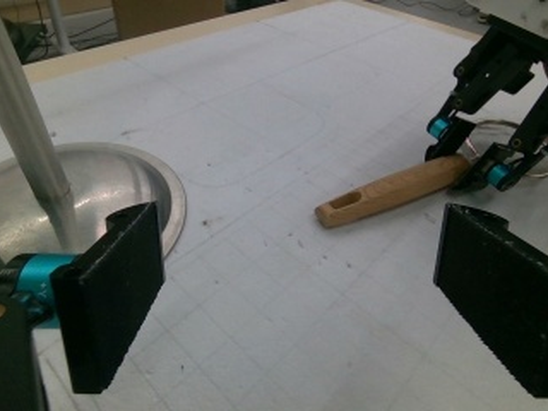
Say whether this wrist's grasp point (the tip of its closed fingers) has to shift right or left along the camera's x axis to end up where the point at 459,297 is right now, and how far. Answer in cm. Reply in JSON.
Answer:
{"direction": "right", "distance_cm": 4.1}

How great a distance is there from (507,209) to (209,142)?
0.732 ft

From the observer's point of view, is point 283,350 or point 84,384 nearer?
point 84,384

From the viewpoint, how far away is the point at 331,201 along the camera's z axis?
0.236m

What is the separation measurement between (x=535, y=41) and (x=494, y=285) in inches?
8.15

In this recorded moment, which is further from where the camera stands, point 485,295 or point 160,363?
point 160,363

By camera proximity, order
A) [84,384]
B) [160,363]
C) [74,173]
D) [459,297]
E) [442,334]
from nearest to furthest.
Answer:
[84,384], [459,297], [160,363], [442,334], [74,173]

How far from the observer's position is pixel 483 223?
0.290 feet

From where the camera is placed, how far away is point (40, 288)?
0.073m

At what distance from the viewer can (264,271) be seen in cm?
20.8

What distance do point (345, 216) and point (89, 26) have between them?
7.900ft

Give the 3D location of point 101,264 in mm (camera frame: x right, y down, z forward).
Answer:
(-33, 11, 71)

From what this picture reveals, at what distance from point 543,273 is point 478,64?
24.1 cm

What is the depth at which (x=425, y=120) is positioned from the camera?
34.6 cm

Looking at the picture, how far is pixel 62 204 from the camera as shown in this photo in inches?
8.31

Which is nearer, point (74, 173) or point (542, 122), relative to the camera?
point (542, 122)

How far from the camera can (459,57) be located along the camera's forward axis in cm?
47.1

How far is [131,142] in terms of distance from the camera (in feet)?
0.935

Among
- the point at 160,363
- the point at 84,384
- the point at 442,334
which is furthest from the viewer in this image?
the point at 442,334

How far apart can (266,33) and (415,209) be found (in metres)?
0.333

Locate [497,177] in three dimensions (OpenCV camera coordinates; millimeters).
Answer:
(146, -18, 246)

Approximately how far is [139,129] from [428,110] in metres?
0.268

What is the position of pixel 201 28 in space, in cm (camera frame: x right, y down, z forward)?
(-9.4, -22.9, 47.7)

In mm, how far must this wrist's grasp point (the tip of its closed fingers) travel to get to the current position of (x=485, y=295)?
52

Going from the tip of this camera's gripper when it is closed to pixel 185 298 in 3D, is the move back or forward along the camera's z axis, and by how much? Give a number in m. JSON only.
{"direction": "forward", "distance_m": 0.077}

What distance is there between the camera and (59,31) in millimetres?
1677

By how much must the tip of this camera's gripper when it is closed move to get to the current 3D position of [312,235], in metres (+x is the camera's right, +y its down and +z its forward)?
(0.017, 0.011, 0.117)
